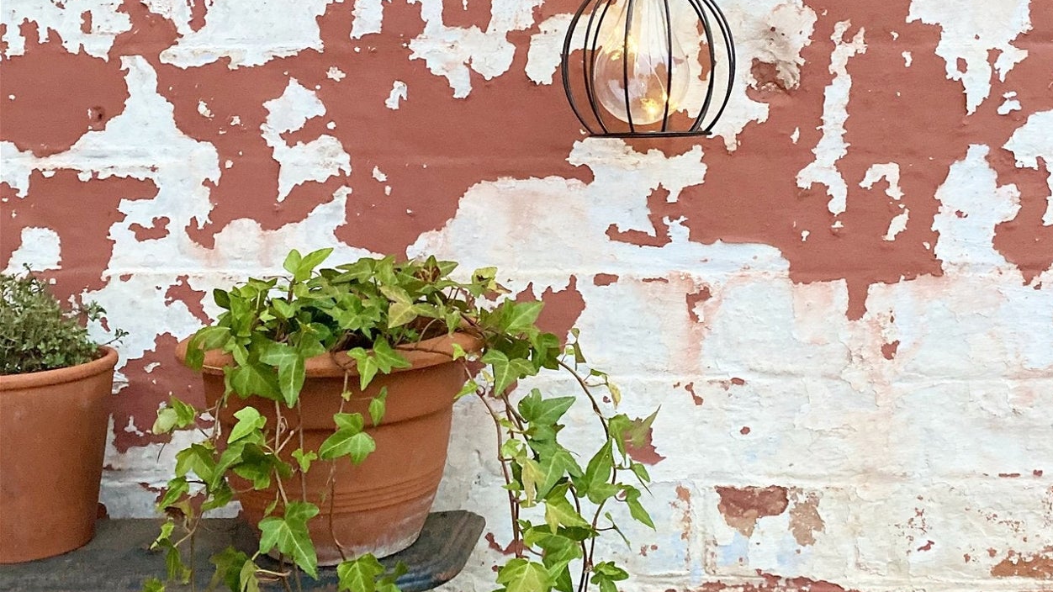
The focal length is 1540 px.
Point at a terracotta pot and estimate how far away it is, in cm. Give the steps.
Position in the image: (388, 469)
Endpoints: (242, 506), (478, 350)
Apparent span = √((478 − 242)² + (506 − 350)²) = 283 px
Real span ≈ 19.4 cm
Distance from the camera = focal length × real span ÷ apparent span = 1540 × 19.4 ÷ 283 = 105.6 cm
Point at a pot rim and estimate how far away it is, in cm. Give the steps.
Position in the image: (346, 366)
Endpoints: (181, 362), (484, 344)
Apparent span = √((484 − 181)² + (362 − 344)²) = 304 px
Real span ≈ 20.6 cm
Distance from the camera = focal length × real span ÷ apparent span = 1540 × 20.6 ÷ 304 = 104.4 cm
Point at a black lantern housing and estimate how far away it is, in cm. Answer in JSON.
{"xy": [647, 26], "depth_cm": 109.4}
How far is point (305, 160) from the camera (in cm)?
120.3
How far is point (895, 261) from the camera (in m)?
1.206
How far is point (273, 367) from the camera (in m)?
1.006
